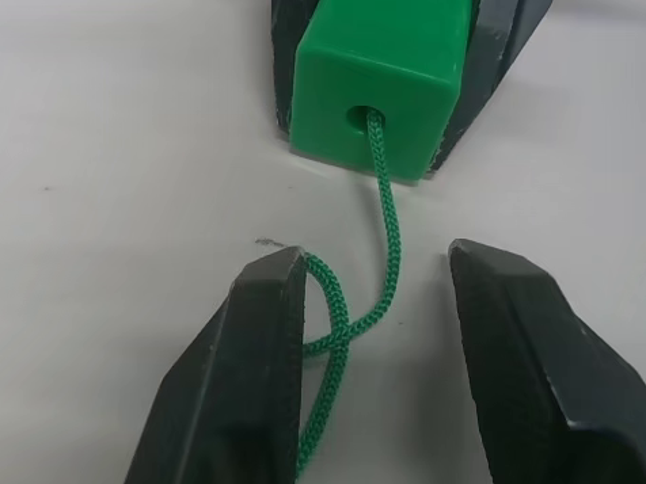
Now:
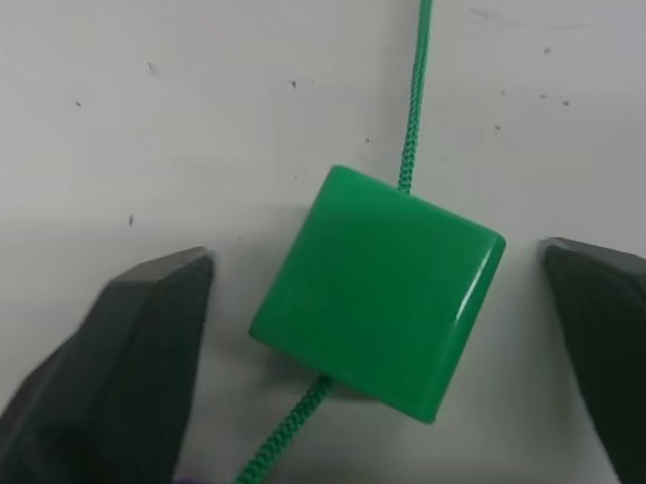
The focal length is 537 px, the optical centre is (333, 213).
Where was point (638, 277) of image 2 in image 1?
on the gripper
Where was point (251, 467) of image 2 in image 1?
moved
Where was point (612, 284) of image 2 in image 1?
on the gripper
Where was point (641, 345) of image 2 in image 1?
on the gripper
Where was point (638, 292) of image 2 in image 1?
on the gripper
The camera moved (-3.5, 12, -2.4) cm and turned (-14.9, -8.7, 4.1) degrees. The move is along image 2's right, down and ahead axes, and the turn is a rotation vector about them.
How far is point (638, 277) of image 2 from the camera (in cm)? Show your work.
Same point in image 1: it moves with the camera, so can't triangulate
Estimated depth ≈ 7.3 cm
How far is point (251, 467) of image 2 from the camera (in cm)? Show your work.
Same point in image 1: it moved, so can't triangulate
Estimated depth ≈ 8.5 cm
